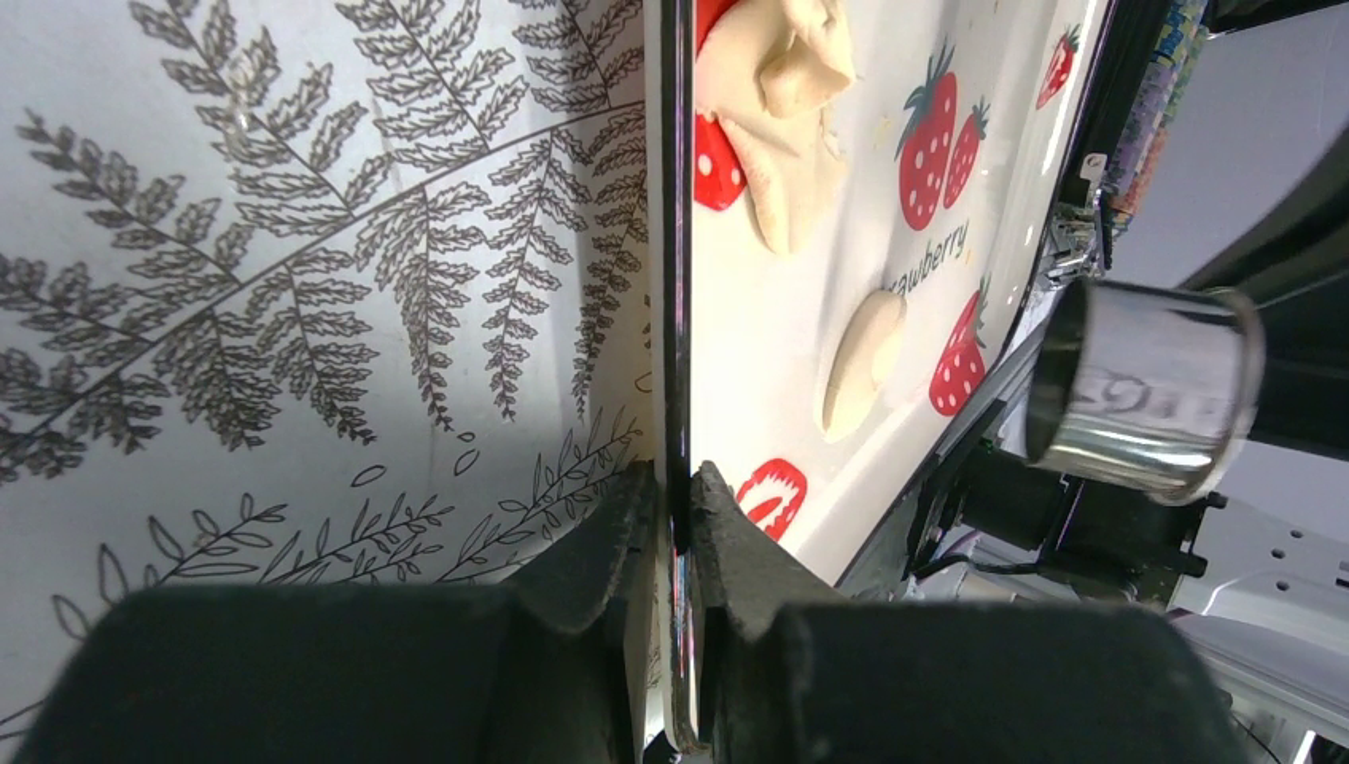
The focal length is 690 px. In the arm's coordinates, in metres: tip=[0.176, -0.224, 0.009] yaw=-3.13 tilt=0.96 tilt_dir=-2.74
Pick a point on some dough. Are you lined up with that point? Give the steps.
Dough: at (869, 349)
Where the gripper would land if lowered vertically: (650, 467)
Gap right in the image ≈ 0.107 m
Gap up in the image ≈ -0.014 m (measured parallel to the ground, though from here the point appears above the landing spot)
Image right, in the arm's axes = (cos(yaw), sin(yaw)) = (cos(-3.13), sin(-3.13)) = (-1.000, -0.012)
Image up, in the arm's axes = (-sin(yaw), cos(yaw)) = (0.012, -1.000)
Move = gap right × image right + gap up × image up = 0.107 × (-1.000, -0.012) + (-0.014) × (0.012, -1.000) = (-0.107, 0.013) m
New position = tip + move = (0.176, -0.224) + (-0.107, 0.013) = (0.069, -0.211) m
Distance to move = √((-0.107)² + 0.013²) = 0.108 m
Lined up (within 0.02 m)? 0.108 ≥ 0.02, so no
